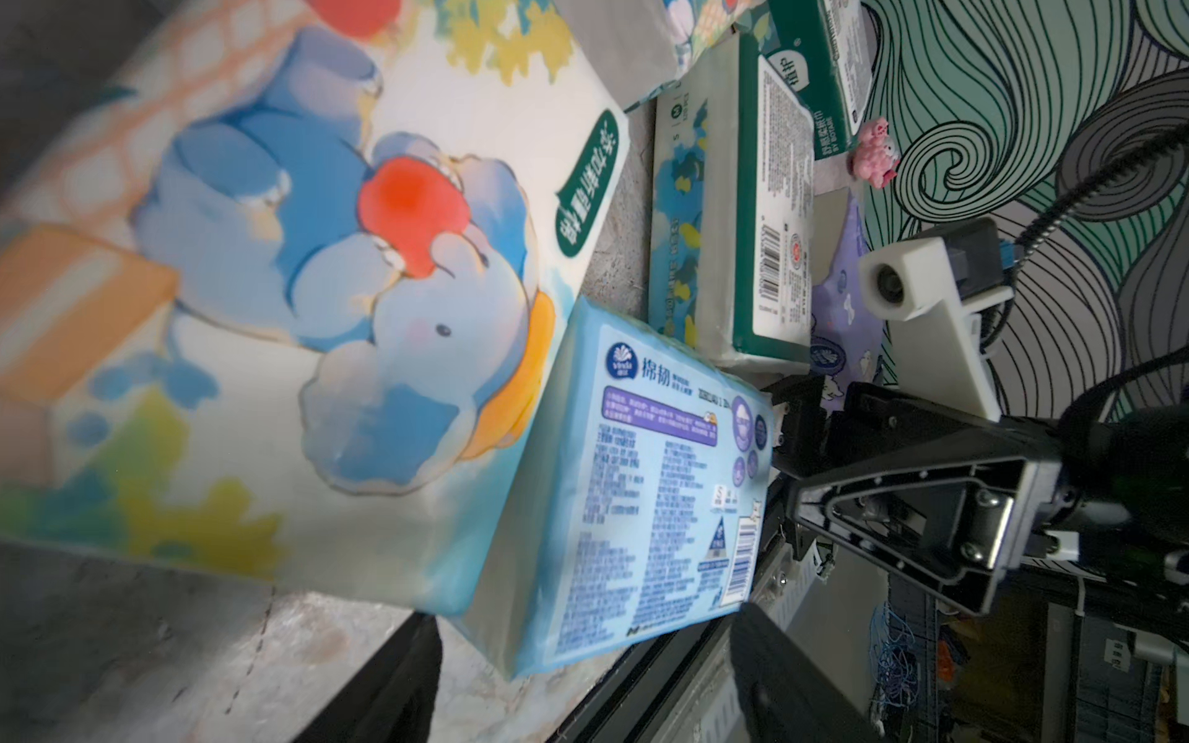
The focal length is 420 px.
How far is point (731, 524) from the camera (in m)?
0.171
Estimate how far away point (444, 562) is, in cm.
9.0
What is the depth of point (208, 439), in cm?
6.3
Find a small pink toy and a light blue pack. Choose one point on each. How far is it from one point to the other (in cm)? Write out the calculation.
Small pink toy: at (873, 161), depth: about 48.3 cm
Light blue pack: at (621, 555), depth: about 12.4 cm
Gap across the image: about 43.3 cm
Depth gap = 48.3 - 12.4 = 35.9 cm
Distance = sqrt(gap across the image^2 + depth gap^2) = sqrt(43.3^2 + 35.9^2) = 56.2 cm
